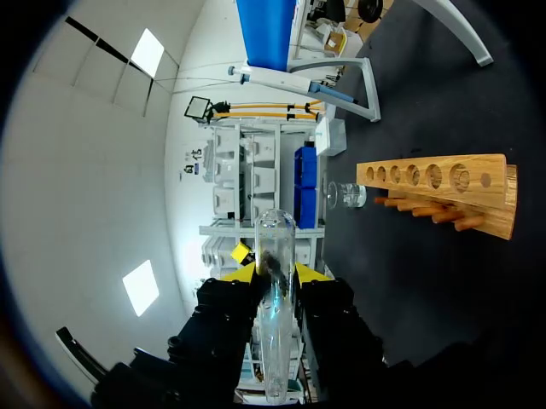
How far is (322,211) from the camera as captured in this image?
2248 millimetres

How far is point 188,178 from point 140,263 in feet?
4.55

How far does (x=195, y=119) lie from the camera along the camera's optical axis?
4.986 feet

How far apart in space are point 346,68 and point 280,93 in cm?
209.9

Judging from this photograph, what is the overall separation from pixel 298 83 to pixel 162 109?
8.965 feet

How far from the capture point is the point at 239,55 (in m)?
2.13

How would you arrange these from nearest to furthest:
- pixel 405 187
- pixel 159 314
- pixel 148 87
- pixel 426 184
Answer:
pixel 426 184, pixel 405 187, pixel 148 87, pixel 159 314

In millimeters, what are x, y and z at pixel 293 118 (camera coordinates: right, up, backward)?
(168, 828, -1721)

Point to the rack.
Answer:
(444, 192)

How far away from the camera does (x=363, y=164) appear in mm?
249

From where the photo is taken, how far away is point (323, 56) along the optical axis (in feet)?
6.88

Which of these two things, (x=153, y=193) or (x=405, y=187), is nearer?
(x=405, y=187)

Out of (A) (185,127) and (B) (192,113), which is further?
(A) (185,127)

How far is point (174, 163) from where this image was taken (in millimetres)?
2315

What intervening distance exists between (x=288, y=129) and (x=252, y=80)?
6.589 feet

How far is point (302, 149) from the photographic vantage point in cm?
171.3

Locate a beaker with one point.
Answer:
(343, 194)

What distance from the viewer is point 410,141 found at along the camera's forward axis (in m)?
0.22

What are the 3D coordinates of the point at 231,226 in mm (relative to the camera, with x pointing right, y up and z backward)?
(-506, -303, -1965)
